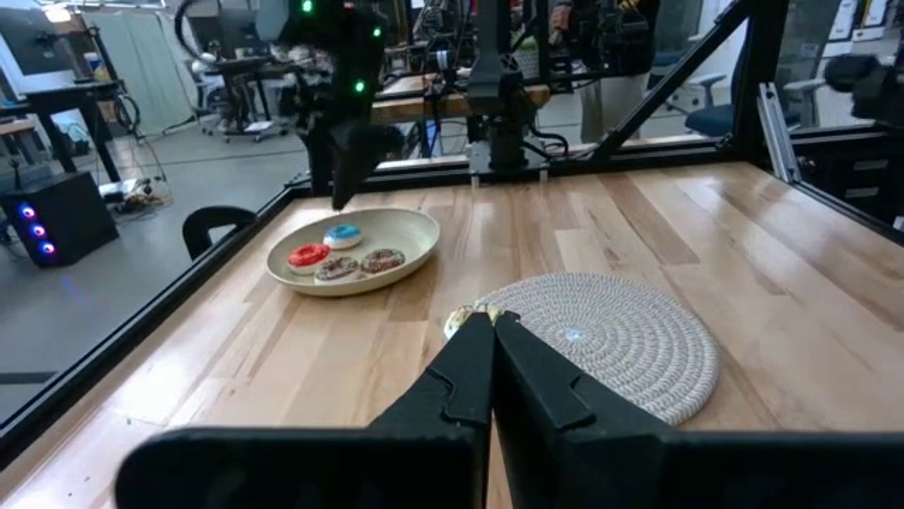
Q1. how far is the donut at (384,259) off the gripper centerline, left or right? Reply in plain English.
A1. About 9.0 cm to the left.

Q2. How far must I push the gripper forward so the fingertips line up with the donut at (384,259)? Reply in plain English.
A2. I'd say 38.3 cm.

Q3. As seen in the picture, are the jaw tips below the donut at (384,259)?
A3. Yes.

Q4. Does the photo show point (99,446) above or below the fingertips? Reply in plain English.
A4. Point (99,446) appears below the fingertips in the photo.

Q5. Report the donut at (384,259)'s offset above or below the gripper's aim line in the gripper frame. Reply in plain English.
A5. It's 12.0 cm down in the gripper's frame.

